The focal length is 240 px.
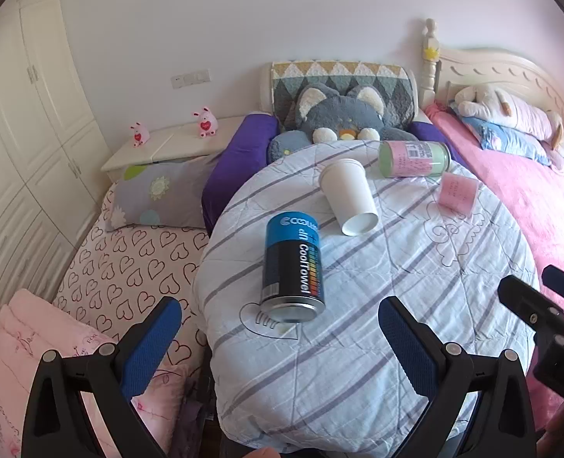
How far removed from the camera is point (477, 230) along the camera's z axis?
0.973 feet

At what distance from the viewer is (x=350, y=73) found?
894 millimetres

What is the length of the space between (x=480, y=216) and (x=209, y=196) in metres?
0.678

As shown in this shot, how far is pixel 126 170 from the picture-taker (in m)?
1.097

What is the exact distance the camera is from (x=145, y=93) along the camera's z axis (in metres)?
1.183

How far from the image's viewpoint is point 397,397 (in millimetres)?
175

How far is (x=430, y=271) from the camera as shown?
0.268 metres

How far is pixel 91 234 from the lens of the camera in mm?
1046

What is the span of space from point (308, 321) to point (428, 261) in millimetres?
182

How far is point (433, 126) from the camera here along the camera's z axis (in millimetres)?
848

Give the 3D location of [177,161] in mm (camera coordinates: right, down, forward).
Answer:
(-532, -348, 1109)

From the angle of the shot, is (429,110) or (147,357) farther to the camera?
(429,110)

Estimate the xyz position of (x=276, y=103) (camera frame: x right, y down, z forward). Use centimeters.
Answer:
(-2.4, -58.1, 99.5)

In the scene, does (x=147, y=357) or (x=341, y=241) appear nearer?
(x=147, y=357)

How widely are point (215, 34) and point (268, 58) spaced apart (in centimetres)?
32.8

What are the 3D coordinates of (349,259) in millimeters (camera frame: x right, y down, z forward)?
(87, 39, 297)

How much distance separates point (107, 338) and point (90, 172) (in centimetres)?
151.2

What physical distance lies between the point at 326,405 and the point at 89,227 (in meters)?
1.962

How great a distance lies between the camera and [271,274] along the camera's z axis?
0.232 metres

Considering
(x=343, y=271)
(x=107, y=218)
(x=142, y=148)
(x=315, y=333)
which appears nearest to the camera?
(x=315, y=333)

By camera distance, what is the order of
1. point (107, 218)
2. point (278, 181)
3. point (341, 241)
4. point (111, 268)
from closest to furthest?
point (341, 241)
point (278, 181)
point (111, 268)
point (107, 218)

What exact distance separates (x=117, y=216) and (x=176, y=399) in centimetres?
95.0
